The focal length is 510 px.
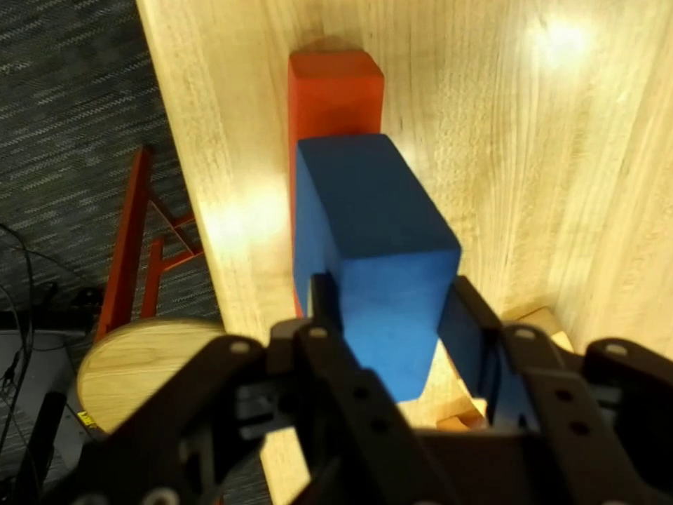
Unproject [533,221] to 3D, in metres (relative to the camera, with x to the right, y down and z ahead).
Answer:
(0.115, -0.018, 0.310)

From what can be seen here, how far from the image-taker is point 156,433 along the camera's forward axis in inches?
3.45

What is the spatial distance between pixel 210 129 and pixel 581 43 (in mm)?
180

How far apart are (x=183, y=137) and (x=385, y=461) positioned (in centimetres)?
21.5

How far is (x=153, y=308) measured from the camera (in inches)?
48.57

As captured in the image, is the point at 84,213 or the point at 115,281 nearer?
the point at 115,281

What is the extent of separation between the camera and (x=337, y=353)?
117 millimetres

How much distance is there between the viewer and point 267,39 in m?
0.229

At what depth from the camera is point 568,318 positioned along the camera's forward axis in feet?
1.202

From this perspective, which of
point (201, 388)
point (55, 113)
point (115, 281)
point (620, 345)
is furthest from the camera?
point (55, 113)

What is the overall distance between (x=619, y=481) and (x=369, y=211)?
0.335 ft

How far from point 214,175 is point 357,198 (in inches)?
4.92

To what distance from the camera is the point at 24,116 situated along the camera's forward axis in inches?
45.50

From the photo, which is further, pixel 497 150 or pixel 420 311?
pixel 497 150

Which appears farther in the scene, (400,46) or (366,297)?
(400,46)

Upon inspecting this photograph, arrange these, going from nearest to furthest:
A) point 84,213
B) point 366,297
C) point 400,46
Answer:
point 366,297 < point 400,46 < point 84,213

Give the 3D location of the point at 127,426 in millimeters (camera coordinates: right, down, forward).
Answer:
(-37, 31, 89)

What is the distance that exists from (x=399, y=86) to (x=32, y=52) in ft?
3.733

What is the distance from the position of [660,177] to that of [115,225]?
4.398ft

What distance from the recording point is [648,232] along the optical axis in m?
0.328

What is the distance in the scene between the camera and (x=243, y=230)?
290 mm

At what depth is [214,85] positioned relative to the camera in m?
0.239

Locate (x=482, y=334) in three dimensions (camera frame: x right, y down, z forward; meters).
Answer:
(0.038, 0.021, 0.136)
